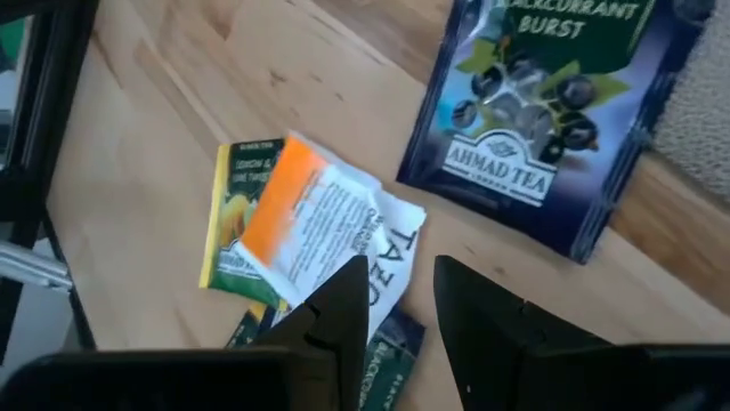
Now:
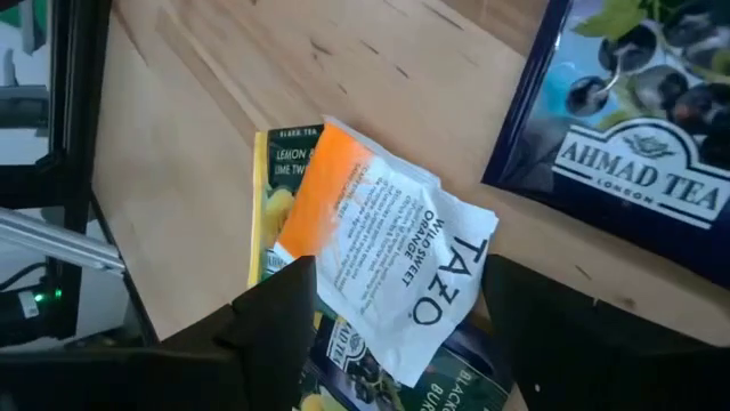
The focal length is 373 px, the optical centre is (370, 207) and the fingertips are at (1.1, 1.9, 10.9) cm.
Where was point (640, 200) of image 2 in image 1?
[498, 188]
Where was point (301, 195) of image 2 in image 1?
[264, 199]
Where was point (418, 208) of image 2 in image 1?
[363, 206]
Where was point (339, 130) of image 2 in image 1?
[300, 142]
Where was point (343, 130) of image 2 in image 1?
[303, 142]
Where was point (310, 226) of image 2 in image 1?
[271, 226]
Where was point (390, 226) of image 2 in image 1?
[339, 223]
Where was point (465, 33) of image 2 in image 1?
[385, 68]
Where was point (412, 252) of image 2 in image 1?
[357, 245]
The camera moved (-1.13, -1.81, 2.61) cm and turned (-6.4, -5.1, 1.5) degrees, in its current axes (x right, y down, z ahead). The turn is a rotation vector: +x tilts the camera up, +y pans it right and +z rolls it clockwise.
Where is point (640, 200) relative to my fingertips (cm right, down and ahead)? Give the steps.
Match in image 1: (498, 188)
Lens distortion: small
Without the rotation = (498, 188) rotated by (6.4, 5.1, -1.5) degrees = (537, 140)
Disparity in x = 537 - 640 = -103 px
Pixels from centre = 537 - 370 = 167 px
Depth = (focal length * move right - pixels from centre * move ahead) / disparity = (373 * (-1.13) - 167 * 2.61) / (-103) = (-421.49 - 435.87) / (-103) = -857.36 / (-103) = 8.3 cm
Right of the camera = (x - centre x) * depth / focal length = (640 - 370) * 8.3 / 373 = 6.0 cm
Down from the camera = (y - centre y) * depth / focal length = (200 - 207) * 8.3 / 373 = -0.2 cm
From the fingertips = (right, down, depth) - fingertips = (6.0, -0.2, 8.3) - (1.1, 1.9, 10.9) = (4.9, -2.1, -2.6) cm
Would the fingertips close on that exact spot? no
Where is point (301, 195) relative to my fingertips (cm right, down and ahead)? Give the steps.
Match in image 1: (264, 199)
Lens distortion: small
Without the rotation = (264, 199) rotated by (6.4, 5.1, -1.5) degrees = (298, 160)
Disparity in y = 160 - 195 = -35 px
Pixels from centre = 160 - 207 = -47 px
Depth = (focal length * move down - pixels from centre * move ahead) / disparity = (373 * (-1.81) - (-47) * 2.61) / (-35) = (-675.13 - (-122.67)) / (-35) = -552.46 / (-35) = 15.8 cm
Right of the camera = (x - centre x) * depth / focal length = (301 - 370) * 15.8 / 373 = -2.9 cm
Down from the camera = (y - centre y) * depth / focal length = (195 - 207) * 15.8 / 373 = -0.5 cm
From the fingertips = (right, down, depth) - fingertips = (-2.9, -0.5, 15.8) - (1.1, 1.9, 10.9) = (-4.0, -2.4, 4.9) cm
Would the fingertips close on that exact spot? no
